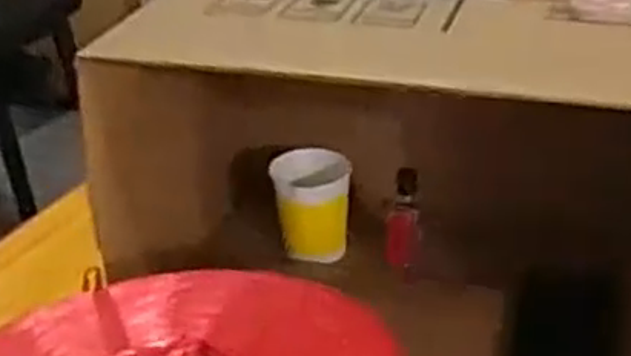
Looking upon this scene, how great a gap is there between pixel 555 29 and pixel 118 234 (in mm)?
345

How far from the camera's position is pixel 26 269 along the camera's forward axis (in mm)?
966

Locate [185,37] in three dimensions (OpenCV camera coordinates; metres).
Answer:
(-0.086, -0.094, 0.677)

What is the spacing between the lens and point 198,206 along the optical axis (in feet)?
2.526

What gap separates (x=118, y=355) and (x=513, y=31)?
0.343m

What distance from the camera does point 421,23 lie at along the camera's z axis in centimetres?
68.9

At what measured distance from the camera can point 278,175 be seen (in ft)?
2.793

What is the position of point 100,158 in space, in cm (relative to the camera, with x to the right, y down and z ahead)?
(-14.4, -1.2, 68.2)

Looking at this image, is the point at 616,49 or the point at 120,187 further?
the point at 120,187

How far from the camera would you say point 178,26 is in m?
0.693

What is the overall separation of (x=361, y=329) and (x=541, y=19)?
0.272m

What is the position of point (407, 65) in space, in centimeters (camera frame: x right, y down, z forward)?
(6.2, -7.5, 65.1)

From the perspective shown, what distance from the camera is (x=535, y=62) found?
0.638 metres

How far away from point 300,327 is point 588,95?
231 mm

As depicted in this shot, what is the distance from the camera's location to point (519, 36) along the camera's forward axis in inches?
26.35

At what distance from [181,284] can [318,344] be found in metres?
0.109

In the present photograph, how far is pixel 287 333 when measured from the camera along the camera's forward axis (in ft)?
1.868

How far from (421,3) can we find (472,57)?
0.091m

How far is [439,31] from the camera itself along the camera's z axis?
0.676 meters
